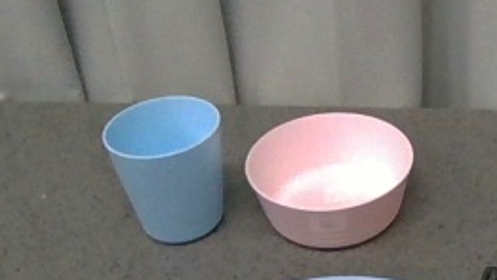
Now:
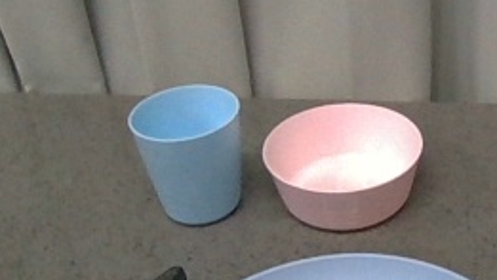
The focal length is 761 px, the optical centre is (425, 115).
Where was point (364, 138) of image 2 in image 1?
[352, 150]
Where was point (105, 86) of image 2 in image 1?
[83, 93]
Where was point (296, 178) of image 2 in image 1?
[280, 193]
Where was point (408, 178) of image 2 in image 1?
[398, 192]
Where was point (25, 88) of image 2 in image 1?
out of view
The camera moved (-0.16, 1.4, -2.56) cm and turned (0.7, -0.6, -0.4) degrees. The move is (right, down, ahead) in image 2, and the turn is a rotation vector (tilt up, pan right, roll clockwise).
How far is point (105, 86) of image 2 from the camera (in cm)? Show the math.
Same point in image 1: (83, 93)
Lens distortion: small
Without the rotation = (83, 93) rotated by (-0.7, 0.6, 0.4) degrees = (93, 100)
Disparity in y = 100 - 86 = 14 px
Pixels from centre = 100 - 115 = -15 px
Depth = (focal length * move down - pixels from centre * move ahead) / disparity = (761 * 1.4 - (-15) * (-2.56)) / 14 = (1065.4 - 38.4) / 14 = 1027 / 14 = 73.4 cm
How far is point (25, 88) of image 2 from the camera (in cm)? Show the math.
Same point in image 1: out of view, so can't triangulate
Depth ~ 72.9 cm
